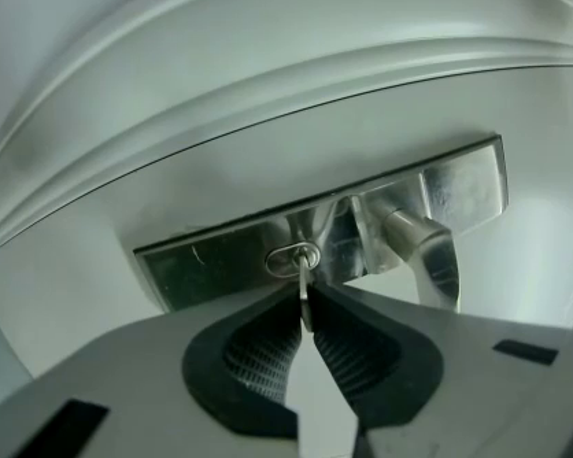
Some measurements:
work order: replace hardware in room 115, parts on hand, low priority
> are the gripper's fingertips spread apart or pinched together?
they're pinched together around something thin.
> How much distance separates the camera from the white door @ (x=270, y=55) (millimetres)? Answer in JSON.
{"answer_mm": 96}
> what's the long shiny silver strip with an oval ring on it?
a door lock plate
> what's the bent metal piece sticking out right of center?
a lever handle
> is the silver lock plate @ (x=203, y=265) closer than 83 mm to the camera
Answer in JSON.
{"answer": false}
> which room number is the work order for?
it's for room 115.
